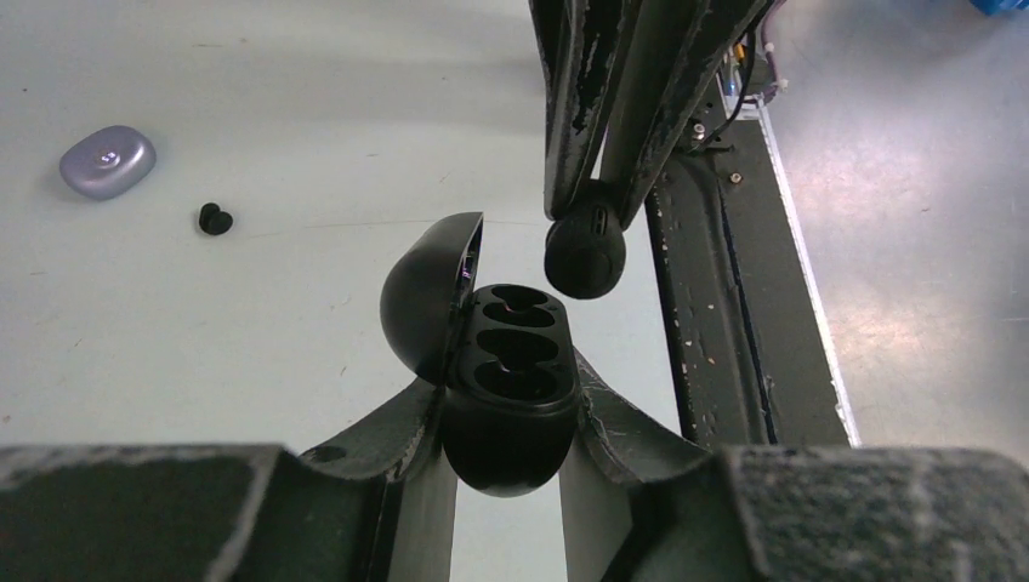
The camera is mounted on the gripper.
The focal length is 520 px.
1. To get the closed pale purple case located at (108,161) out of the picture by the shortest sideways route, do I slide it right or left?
left
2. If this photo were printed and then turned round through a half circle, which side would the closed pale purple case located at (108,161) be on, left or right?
right
